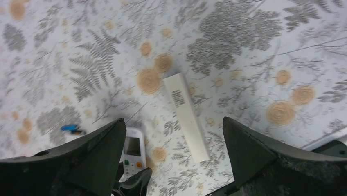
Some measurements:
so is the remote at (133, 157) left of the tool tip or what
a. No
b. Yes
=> b
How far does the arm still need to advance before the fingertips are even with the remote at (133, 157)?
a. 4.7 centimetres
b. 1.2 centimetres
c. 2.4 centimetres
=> a
